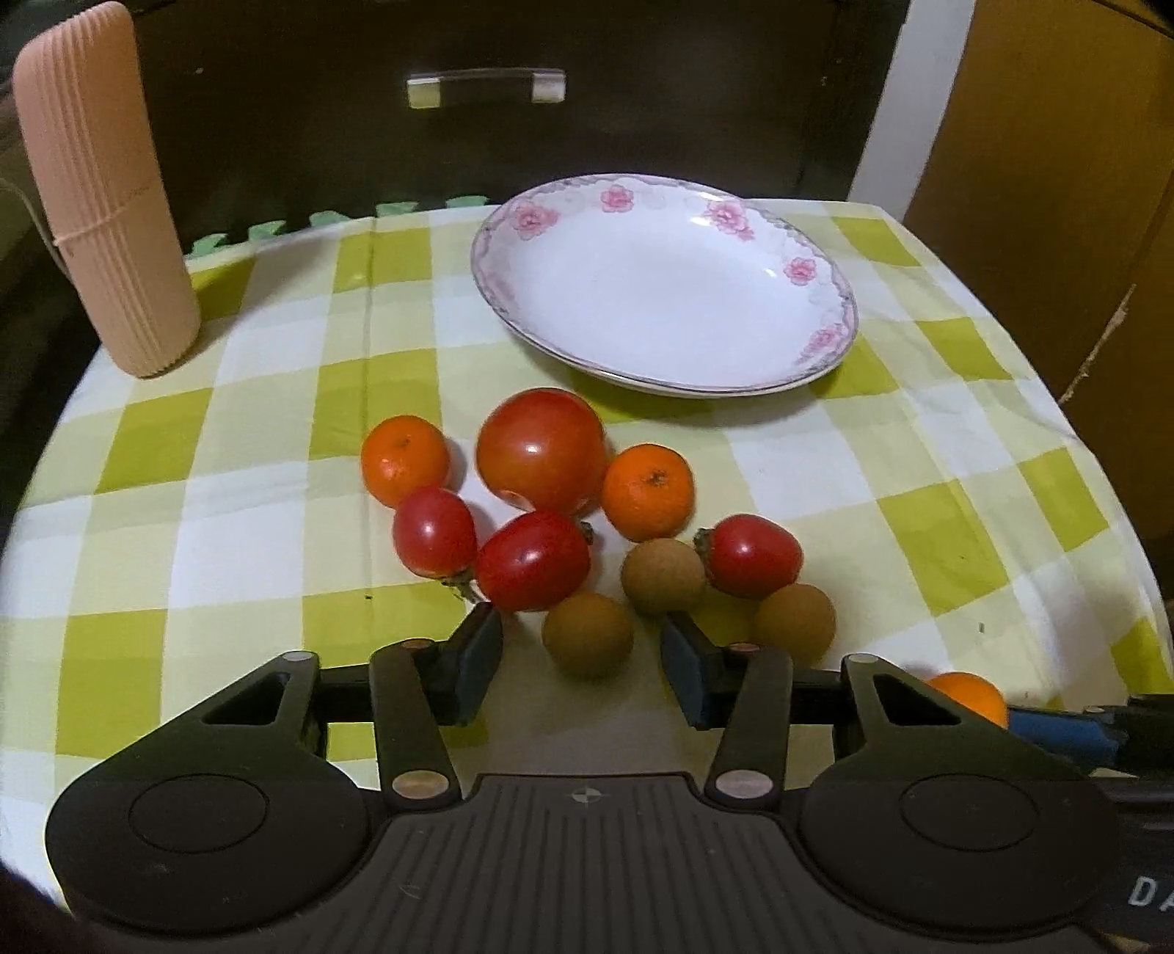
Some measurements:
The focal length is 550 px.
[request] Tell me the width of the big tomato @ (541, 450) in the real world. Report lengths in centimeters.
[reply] My estimate is 4.2cm.
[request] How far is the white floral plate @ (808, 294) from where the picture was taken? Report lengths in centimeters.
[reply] The white floral plate @ (808, 294) sits about 25.2cm away.
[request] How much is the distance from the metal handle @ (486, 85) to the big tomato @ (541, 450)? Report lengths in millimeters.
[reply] Just about 236mm.
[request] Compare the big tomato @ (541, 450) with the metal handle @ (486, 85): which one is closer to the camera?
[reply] The big tomato is closer.
